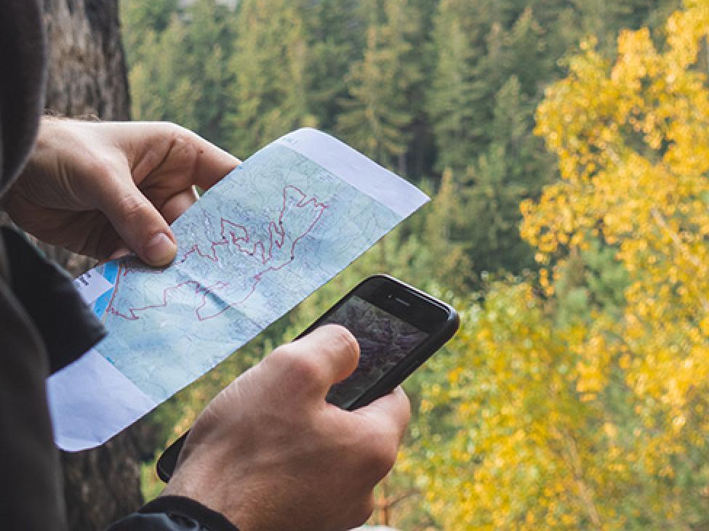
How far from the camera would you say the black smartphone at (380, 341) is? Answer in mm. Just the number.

541

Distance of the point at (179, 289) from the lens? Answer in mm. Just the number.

565

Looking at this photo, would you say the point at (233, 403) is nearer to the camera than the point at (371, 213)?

yes

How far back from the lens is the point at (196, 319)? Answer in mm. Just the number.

548

